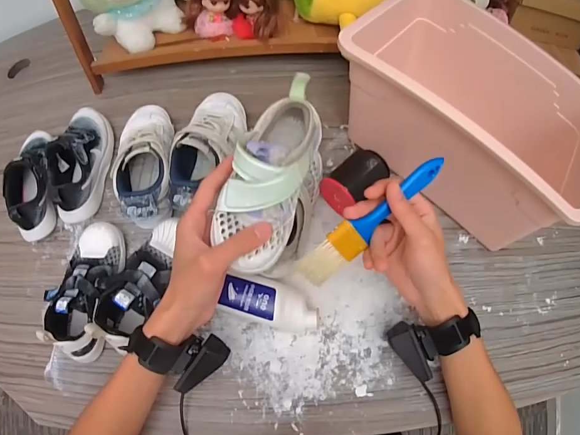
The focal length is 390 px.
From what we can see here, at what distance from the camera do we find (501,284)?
18.00 inches

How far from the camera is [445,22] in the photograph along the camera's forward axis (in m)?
0.46

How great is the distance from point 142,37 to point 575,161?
25.45 inches

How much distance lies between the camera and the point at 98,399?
12.67 inches

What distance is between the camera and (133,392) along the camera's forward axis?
329 millimetres

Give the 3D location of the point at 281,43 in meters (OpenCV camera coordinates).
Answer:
(-0.009, -0.268, 0.552)

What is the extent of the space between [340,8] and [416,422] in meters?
0.57

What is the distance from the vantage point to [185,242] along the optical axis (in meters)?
0.34

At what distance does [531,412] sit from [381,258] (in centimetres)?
123.9

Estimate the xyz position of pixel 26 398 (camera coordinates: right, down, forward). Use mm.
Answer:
(-341, 232, 375)

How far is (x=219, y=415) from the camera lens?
1.277ft

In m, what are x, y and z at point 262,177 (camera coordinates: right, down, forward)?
(-0.023, -0.034, 0.324)

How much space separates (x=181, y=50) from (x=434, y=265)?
47.2 centimetres

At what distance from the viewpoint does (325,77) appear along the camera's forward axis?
0.57 metres

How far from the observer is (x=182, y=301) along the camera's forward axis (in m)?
0.32

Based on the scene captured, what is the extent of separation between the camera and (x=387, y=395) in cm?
40.3

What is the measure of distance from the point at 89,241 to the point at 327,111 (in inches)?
14.88
